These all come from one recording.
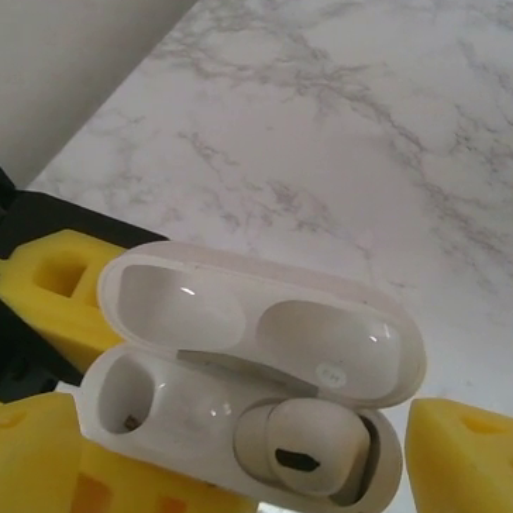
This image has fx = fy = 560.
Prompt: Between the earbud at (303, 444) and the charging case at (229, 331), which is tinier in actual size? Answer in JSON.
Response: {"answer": "earbud"}

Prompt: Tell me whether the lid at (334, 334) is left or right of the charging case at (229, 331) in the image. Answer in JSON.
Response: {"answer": "right"}

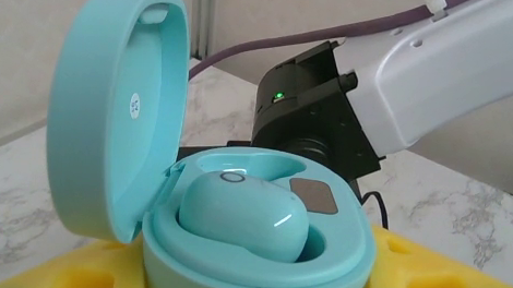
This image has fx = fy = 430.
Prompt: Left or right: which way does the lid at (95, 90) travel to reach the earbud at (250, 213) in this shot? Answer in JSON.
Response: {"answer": "right"}

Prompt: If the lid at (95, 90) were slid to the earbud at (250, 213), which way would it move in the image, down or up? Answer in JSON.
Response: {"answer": "down"}

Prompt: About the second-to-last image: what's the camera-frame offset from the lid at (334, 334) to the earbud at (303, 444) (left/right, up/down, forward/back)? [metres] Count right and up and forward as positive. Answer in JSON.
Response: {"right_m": -0.006, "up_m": -0.015, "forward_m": -0.009}

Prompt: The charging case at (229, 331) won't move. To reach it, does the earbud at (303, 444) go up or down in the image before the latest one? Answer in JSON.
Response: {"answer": "up"}

